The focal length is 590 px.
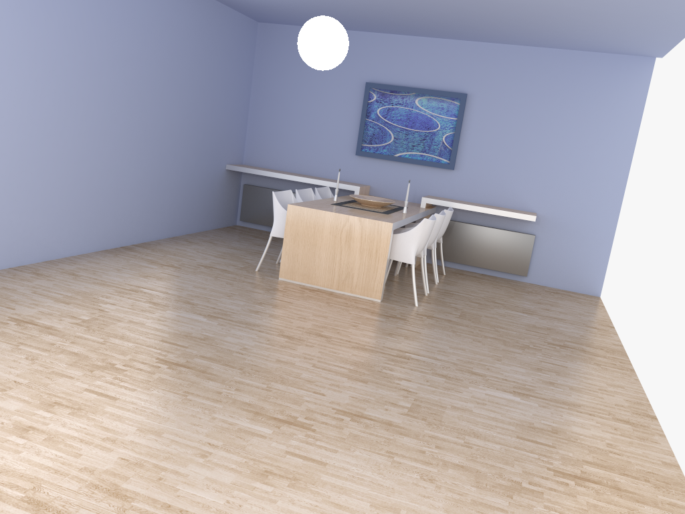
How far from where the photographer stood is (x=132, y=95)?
18.7 feet

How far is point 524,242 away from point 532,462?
453cm

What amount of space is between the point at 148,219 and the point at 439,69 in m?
3.80

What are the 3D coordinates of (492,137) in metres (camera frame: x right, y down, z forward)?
(1.78, -1.42, 7.04)

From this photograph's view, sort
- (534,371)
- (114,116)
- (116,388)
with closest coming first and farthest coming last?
(116,388), (534,371), (114,116)

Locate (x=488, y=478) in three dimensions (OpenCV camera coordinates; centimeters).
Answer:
(65, 98, 263)

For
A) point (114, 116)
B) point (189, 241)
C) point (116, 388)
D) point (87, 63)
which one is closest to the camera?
point (116, 388)

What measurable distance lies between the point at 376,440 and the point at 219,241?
453cm

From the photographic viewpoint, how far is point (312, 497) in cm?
230

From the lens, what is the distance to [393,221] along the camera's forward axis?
5.26 meters

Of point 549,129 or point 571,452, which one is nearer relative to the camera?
point 571,452

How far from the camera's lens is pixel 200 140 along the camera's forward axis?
6.99 meters

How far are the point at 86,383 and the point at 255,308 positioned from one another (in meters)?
1.75

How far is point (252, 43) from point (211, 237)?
2.65m

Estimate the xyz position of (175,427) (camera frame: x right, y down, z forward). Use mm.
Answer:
(-751, 769, 2671)

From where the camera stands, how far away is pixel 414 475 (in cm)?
256

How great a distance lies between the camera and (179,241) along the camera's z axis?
6620 millimetres

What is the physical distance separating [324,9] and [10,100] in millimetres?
3344

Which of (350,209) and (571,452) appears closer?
(571,452)

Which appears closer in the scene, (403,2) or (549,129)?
(403,2)

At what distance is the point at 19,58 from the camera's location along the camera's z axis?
4.44 meters

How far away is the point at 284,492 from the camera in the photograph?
2311 millimetres

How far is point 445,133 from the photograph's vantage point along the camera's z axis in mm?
7138
